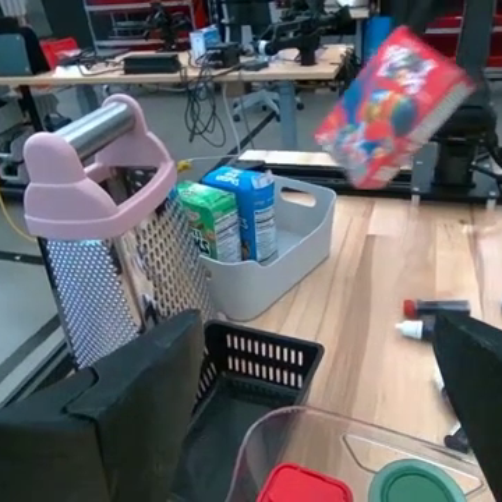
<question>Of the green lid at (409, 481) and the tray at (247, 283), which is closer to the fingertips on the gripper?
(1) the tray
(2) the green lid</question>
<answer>(2) the green lid</answer>
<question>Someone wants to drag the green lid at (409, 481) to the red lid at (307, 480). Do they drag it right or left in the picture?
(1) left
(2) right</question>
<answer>(1) left</answer>
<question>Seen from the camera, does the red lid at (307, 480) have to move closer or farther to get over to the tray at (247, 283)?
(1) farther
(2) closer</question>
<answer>(1) farther</answer>
